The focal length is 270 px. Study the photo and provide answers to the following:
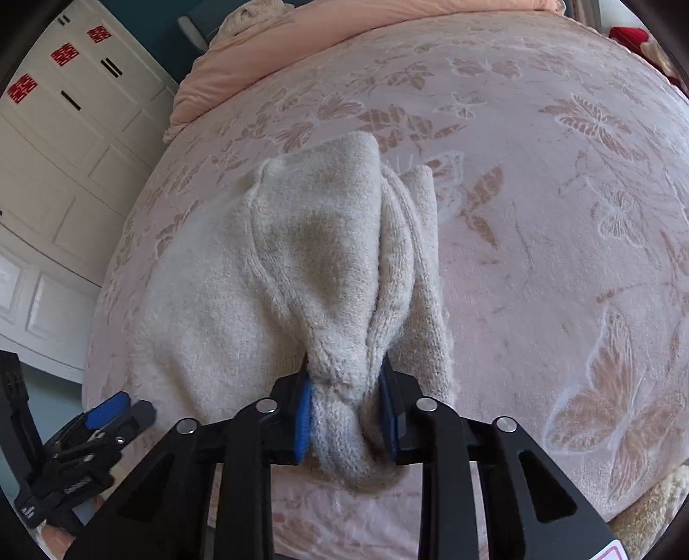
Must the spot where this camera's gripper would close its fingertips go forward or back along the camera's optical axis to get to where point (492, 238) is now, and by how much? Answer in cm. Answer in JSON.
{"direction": "forward", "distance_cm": 3.7}

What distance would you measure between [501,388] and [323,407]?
4.14 inches

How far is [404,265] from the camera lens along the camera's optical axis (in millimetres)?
124

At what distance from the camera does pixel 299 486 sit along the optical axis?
14.6 cm

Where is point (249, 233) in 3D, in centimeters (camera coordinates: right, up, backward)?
(-6.4, 3.8, -16.6)

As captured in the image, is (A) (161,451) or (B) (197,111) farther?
(B) (197,111)

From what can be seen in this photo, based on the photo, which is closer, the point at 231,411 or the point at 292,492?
the point at 231,411

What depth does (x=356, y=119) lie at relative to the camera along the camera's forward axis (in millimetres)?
290

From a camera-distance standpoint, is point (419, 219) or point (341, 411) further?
point (419, 219)

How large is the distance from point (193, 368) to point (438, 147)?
271mm

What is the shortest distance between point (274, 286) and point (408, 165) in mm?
171

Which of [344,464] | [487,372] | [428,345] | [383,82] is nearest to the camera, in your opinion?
[344,464]

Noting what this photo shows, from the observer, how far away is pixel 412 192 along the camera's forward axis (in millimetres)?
168

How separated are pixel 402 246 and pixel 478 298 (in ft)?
0.221

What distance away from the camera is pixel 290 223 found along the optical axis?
154 mm

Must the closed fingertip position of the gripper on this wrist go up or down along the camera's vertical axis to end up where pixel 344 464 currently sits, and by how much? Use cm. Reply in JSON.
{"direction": "down", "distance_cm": 3.1}

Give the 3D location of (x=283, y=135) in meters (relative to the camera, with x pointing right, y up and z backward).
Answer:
(-0.094, 0.233, -0.345)

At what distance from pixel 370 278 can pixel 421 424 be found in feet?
0.220

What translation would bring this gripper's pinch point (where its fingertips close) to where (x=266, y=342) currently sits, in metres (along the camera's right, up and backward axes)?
(-0.042, 0.010, -0.001)

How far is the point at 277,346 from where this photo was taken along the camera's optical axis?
12.7 cm

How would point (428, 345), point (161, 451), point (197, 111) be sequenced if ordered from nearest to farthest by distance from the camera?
1. point (161, 451)
2. point (428, 345)
3. point (197, 111)

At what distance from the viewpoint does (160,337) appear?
154mm

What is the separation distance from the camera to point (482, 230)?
17.2 centimetres

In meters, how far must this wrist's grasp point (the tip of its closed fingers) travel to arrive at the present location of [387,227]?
0.073

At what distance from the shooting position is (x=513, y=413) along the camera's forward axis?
0.120 m

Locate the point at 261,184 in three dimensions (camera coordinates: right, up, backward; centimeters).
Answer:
(-6.7, 8.3, -19.1)

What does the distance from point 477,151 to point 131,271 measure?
568 millimetres
